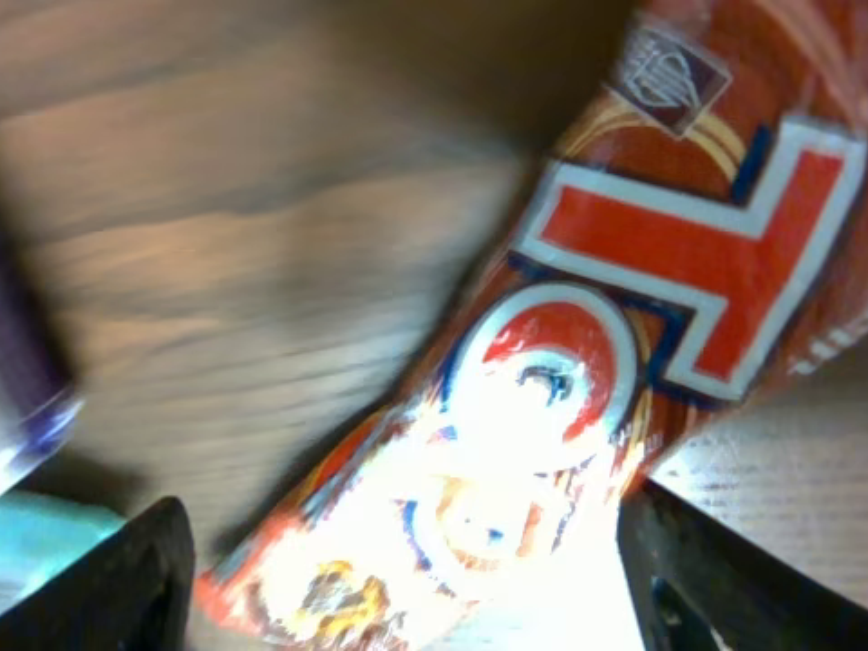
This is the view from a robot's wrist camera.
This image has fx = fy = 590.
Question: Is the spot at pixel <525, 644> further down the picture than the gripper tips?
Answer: yes

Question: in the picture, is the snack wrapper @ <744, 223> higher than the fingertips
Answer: yes

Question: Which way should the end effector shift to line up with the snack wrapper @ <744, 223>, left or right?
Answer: right

